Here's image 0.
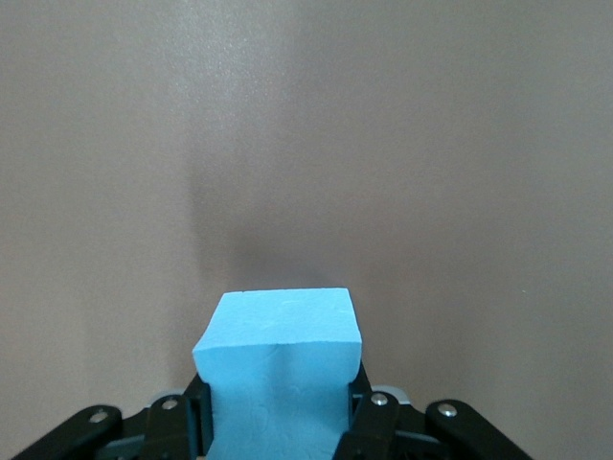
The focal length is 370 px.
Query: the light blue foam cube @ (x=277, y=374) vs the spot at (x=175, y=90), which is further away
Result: The spot at (x=175, y=90)
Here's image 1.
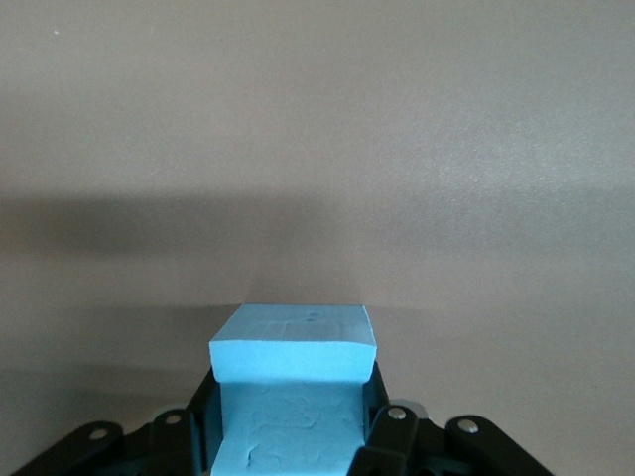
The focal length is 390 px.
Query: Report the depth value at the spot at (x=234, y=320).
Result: 6.4 in
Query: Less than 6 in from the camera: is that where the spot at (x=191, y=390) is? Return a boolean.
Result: False
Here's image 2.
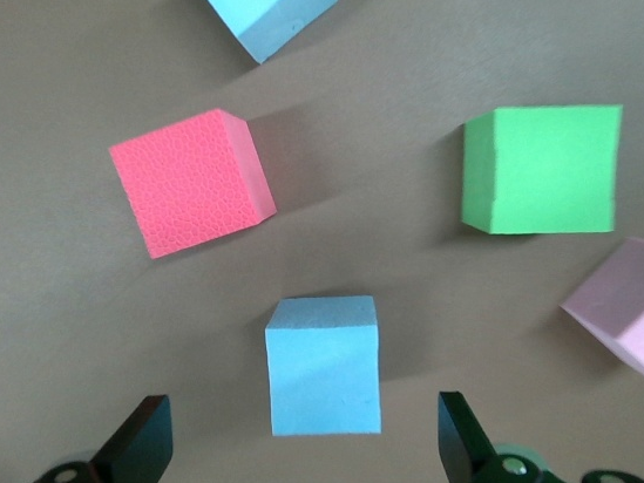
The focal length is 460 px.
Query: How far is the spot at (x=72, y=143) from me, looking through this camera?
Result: 11.4 in
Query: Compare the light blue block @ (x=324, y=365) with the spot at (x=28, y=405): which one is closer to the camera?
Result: The light blue block @ (x=324, y=365)
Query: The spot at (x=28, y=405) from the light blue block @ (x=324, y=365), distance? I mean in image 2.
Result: 8.8 in
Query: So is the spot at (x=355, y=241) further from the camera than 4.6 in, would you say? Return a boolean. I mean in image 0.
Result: True
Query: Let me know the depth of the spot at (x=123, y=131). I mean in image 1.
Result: 7.3 in
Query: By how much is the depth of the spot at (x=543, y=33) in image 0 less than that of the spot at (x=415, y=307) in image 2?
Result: 5.0 in
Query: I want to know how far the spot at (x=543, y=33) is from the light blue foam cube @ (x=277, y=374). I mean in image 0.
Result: 7.2 in
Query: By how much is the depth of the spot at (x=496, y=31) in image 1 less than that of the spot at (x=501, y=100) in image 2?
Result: 3.7 in
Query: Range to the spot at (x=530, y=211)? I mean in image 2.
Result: 8.7 in
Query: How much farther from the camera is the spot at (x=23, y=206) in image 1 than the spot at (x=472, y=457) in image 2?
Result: 3.1 in
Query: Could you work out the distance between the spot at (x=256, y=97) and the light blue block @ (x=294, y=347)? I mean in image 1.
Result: 4.6 in
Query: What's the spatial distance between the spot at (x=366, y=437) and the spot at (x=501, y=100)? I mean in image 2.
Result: 9.3 in
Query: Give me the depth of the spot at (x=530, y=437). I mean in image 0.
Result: 7.9 in
